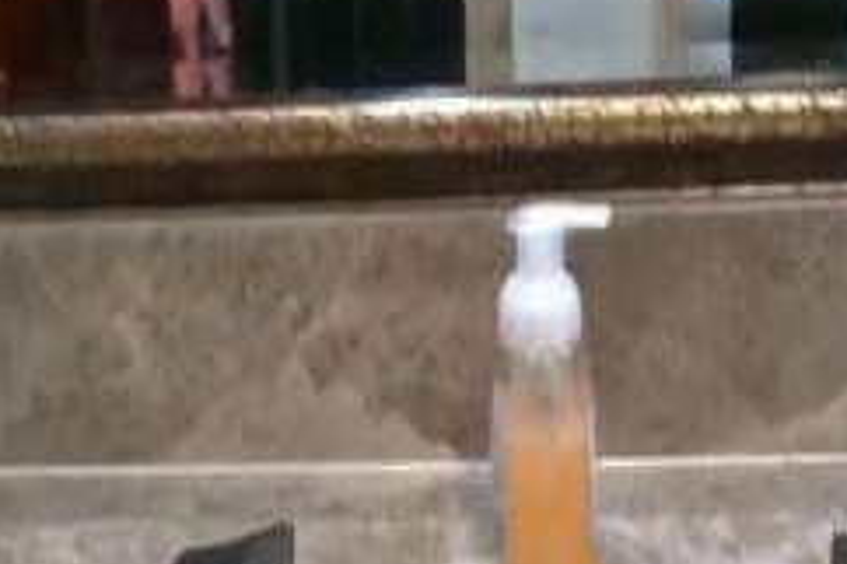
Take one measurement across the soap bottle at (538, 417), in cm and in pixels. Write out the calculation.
True span ≈ 4.2 cm
Endpoints: (494, 417), (592, 419)
Span in the image = sqrt((592 - 494)^2 + (419 - 417)^2) = 98 px
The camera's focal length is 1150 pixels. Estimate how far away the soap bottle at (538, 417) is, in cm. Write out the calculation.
Depth = focal length * true span / span in the image = 1150 * 4.2 / 98 = 49.3 cm
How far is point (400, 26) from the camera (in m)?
1.481
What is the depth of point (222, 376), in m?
0.606
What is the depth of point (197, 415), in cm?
61.1
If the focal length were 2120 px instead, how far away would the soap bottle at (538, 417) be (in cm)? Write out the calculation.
Depth = focal length * true span / span in the image = 2120 * 4.2 / 98 = 90.9 cm
